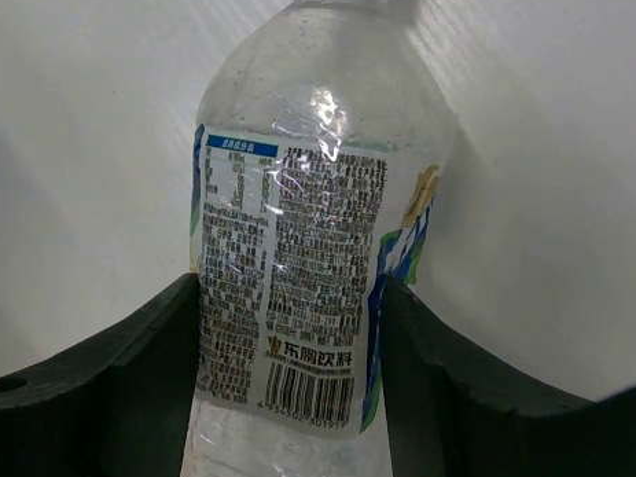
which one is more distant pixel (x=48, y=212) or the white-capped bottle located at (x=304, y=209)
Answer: Pixel (x=48, y=212)
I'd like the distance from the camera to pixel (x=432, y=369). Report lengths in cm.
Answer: Approx. 8.6 centimetres
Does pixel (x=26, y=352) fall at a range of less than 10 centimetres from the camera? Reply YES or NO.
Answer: NO
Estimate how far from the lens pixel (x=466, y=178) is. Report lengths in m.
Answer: Approx. 0.178 metres
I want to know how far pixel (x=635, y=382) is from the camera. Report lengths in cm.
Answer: Approx. 18.1 centimetres
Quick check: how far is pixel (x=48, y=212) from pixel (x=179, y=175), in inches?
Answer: Approx. 2.4 inches
